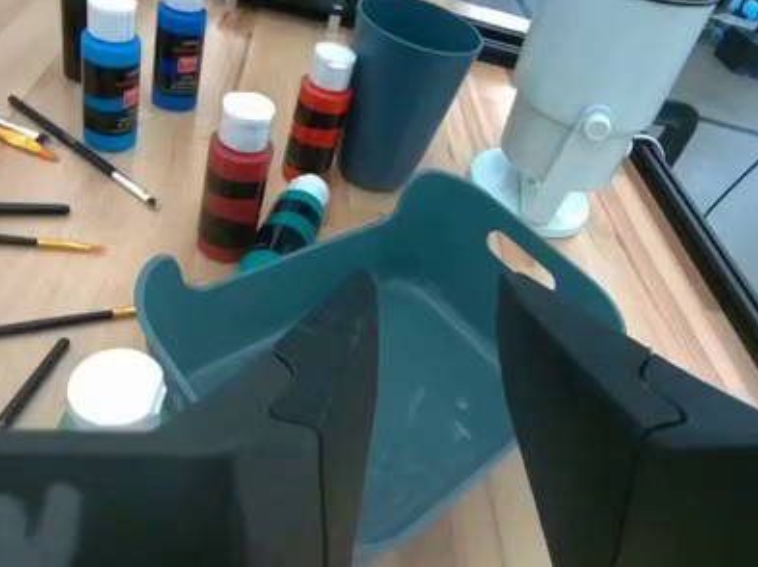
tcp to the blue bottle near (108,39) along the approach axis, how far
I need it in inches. Roughly 11.1 inches.
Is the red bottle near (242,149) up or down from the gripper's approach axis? Move down.
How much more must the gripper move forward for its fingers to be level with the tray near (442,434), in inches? About 6.4 inches.
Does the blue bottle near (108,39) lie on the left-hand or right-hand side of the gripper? Left for the blue bottle near (108,39).
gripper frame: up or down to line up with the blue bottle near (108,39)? The gripper should go up.
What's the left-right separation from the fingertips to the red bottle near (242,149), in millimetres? 87 millimetres to the left, roughly.
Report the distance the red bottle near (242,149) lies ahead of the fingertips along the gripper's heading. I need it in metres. About 0.220 metres.
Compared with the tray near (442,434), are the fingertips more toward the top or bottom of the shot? The fingertips are nearer the top of the shot than the tray near (442,434).
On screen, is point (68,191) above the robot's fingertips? Yes.
